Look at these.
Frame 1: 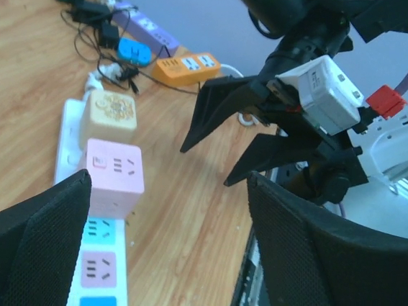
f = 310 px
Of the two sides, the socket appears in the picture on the left.
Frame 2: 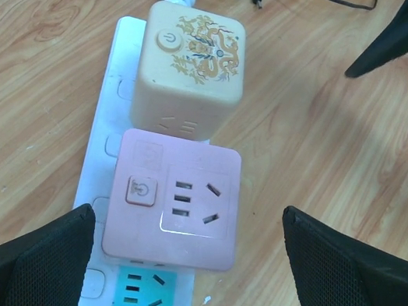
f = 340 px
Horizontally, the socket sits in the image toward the left.
